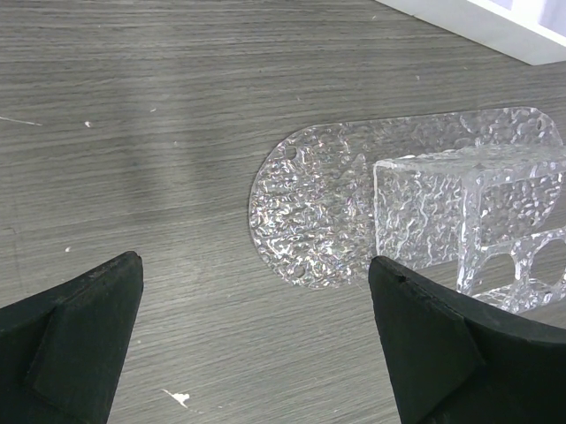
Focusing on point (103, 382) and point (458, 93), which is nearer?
point (103, 382)

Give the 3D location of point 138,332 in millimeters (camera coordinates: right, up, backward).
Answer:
(-93, -78, -239)

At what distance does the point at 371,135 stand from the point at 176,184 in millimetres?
141

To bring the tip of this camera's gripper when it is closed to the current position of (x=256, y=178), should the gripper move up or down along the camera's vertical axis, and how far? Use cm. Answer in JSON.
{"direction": "up", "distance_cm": 4.0}

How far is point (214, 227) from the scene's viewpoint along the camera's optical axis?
24.6 centimetres

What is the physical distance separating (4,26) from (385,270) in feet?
0.707

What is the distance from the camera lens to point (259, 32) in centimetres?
23.4

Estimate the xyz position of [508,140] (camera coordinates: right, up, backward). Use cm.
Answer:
(18.6, 6.0, -32.7)

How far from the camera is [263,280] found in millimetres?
266

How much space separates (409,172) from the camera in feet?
0.851

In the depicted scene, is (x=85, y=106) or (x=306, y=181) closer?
(x=85, y=106)

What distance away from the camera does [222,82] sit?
231mm

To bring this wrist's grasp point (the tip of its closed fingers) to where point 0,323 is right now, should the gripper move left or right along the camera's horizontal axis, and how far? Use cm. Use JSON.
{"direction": "left", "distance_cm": 4.6}

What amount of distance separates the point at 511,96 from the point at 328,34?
0.173m

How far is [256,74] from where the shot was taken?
0.781 ft

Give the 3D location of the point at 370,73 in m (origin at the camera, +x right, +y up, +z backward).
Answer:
(0.060, 0.096, -0.268)

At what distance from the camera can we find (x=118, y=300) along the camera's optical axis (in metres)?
0.119

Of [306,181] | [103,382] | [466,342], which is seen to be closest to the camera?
[466,342]

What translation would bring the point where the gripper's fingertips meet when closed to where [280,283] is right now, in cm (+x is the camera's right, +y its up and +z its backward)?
(0.9, -3.2, -12.3)

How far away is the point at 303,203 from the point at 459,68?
0.525 ft

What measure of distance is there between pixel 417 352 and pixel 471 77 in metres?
0.267

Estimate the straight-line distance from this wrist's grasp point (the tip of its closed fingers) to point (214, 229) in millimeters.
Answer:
103

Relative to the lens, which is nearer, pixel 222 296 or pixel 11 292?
pixel 11 292

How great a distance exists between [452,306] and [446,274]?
259 mm

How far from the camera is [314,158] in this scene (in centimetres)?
26.3

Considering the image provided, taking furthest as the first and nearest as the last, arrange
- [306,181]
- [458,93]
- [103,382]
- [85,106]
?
[458,93] → [306,181] → [85,106] → [103,382]

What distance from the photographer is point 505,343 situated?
6.8 centimetres
